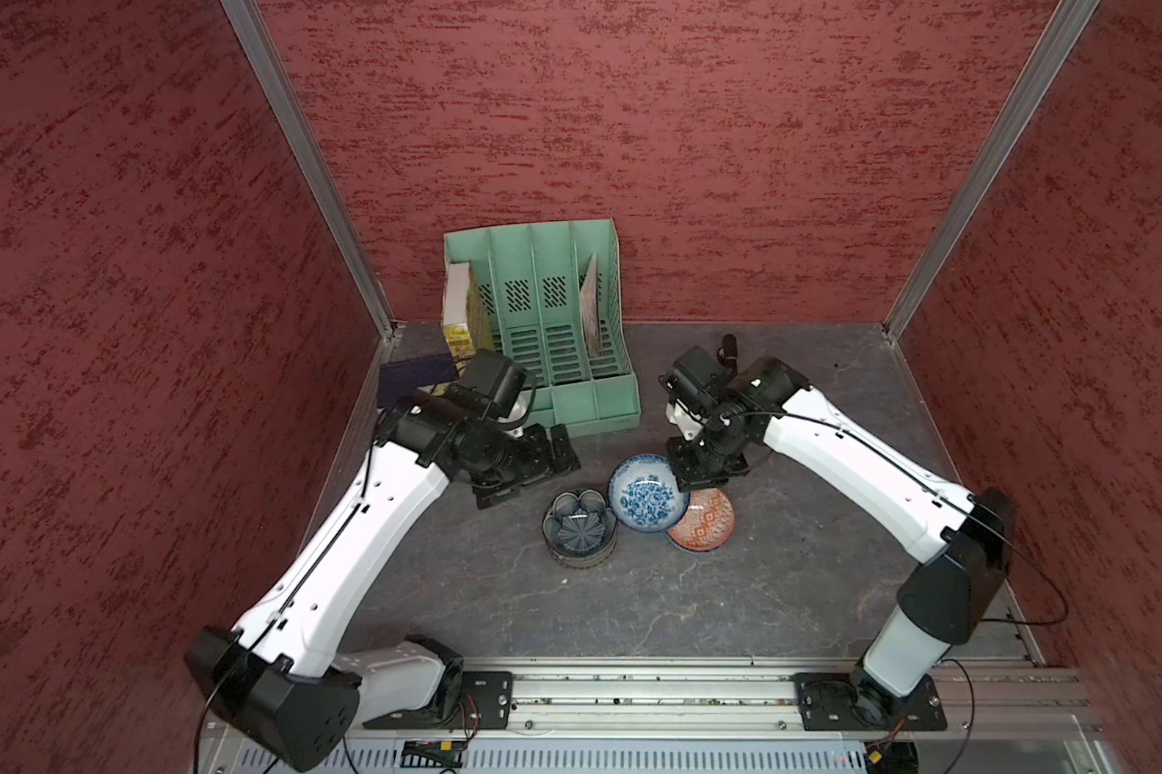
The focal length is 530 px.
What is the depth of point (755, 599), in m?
0.858
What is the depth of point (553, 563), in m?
0.839
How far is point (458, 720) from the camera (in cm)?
73.4
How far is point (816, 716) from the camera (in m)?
0.742
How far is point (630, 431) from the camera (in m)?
1.058
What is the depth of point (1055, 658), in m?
0.821
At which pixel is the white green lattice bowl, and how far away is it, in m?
(586, 563), 0.809 m
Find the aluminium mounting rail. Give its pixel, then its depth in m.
(555, 702), 0.770 m
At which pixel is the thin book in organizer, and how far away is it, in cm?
(593, 314), 112.5 cm
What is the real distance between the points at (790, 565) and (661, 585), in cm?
22.5
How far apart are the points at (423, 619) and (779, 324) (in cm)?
94.1
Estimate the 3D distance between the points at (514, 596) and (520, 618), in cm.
3.7
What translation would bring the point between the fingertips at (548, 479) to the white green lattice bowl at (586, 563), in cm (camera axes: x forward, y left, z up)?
7.7, -4.8, -14.4
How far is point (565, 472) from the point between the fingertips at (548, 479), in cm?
10.5
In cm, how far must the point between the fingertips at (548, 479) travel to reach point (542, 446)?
10.7
